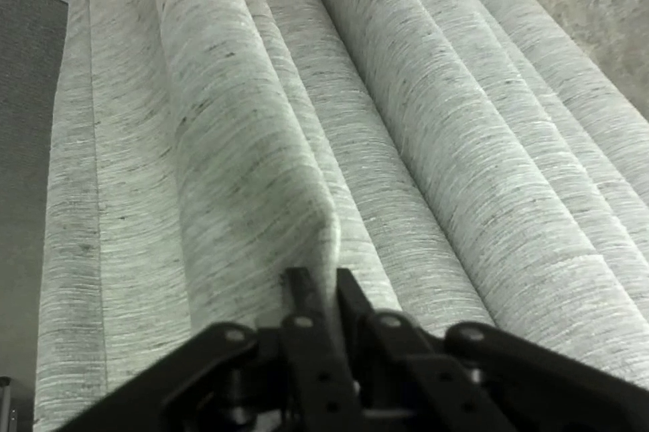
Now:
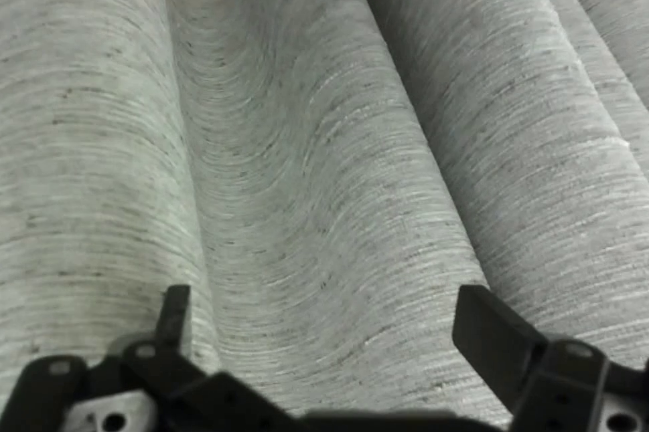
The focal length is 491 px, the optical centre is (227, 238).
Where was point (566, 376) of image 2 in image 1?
on the gripper
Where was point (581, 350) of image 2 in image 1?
on the gripper
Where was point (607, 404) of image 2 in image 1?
on the gripper
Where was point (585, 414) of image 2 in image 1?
on the gripper
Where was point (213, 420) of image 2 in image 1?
on the gripper
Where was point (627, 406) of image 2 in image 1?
on the gripper
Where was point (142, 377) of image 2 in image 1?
on the gripper
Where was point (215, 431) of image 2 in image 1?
on the gripper
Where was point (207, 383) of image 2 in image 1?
on the gripper
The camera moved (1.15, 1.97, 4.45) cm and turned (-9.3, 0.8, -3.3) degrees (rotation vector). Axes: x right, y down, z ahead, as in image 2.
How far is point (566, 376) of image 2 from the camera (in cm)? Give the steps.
Same point in image 1: it moves with the camera, so can't triangulate
Depth ≈ 10.1 cm
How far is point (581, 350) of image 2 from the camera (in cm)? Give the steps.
Same point in image 1: it moves with the camera, so can't triangulate
Depth ≈ 11.4 cm
